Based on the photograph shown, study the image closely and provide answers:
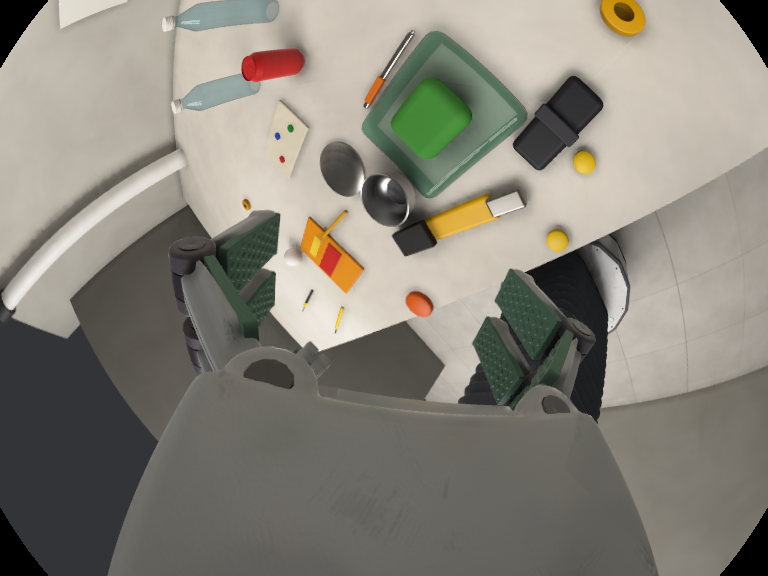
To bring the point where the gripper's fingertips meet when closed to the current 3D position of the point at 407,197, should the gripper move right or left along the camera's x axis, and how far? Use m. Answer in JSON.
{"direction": "right", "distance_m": 0.035}

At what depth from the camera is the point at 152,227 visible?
4.435ft

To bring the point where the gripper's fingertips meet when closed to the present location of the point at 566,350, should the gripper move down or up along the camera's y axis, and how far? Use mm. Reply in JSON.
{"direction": "down", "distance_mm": 20}

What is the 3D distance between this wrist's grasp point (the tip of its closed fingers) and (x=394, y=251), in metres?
0.458

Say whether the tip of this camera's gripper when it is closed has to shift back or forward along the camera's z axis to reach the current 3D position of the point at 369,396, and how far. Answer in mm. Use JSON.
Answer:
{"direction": "back", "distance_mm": 85}

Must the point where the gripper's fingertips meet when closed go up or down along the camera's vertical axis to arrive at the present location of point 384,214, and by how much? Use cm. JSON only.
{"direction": "up", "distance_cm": 13.6}

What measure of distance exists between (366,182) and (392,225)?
89mm

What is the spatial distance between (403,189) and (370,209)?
0.096m

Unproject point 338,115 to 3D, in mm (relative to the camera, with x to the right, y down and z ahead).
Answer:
(-87, -329, 430)

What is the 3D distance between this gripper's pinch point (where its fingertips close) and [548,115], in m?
0.298

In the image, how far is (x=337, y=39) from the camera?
0.316 m

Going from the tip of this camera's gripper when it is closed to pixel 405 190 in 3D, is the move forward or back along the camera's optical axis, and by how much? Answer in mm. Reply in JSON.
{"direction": "forward", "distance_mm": 273}

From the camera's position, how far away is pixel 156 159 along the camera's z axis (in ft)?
3.171

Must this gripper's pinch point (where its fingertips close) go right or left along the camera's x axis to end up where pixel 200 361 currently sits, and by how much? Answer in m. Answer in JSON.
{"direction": "left", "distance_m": 0.065}

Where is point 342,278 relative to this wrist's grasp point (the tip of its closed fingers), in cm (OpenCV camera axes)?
(-12.2, -2.7, 63.0)

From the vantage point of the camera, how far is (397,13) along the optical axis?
24.3 cm

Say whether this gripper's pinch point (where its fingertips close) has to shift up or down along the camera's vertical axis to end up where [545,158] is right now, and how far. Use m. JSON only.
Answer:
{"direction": "up", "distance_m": 0.165}

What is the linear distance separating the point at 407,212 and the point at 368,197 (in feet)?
0.304

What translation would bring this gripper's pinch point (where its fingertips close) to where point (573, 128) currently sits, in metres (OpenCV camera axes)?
(0.225, -0.191, 0.093)

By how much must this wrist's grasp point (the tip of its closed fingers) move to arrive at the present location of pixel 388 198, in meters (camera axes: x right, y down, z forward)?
(0.006, -0.168, 0.356)
